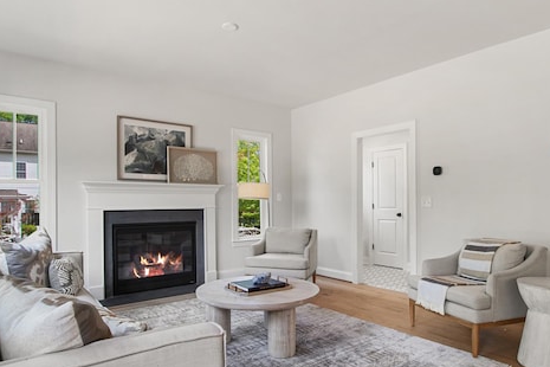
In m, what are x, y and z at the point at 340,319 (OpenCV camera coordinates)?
(0.62, 1.30, 3.27)

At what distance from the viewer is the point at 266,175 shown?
5.54 metres

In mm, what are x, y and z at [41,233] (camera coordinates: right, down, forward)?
(-1738, 380, 2623)

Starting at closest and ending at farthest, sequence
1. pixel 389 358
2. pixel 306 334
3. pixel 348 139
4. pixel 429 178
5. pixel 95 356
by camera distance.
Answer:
pixel 95 356
pixel 389 358
pixel 306 334
pixel 429 178
pixel 348 139

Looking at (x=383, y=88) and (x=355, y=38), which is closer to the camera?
(x=355, y=38)

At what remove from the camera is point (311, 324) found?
3.11 metres

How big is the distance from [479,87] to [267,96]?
2.72 metres

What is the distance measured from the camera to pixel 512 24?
121 inches

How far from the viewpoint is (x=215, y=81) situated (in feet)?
14.8

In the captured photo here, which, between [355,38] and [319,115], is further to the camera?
[319,115]

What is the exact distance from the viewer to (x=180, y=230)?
15.1 ft

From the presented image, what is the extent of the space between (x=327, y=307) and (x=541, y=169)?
2412 mm

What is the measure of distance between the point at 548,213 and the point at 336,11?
2.57m

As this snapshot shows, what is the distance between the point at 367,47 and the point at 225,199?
2738 mm

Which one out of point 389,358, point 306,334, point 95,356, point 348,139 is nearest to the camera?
point 95,356

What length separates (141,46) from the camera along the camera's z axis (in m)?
3.55

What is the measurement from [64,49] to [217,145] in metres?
2.07

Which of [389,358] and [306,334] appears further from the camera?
[306,334]

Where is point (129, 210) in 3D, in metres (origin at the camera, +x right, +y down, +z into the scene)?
(-1.73, 0.32, 4.18)

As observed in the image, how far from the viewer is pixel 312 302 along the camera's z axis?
3.86 m

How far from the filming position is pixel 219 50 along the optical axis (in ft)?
11.9

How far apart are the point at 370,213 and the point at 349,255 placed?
1797 mm

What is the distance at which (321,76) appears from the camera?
14.2ft
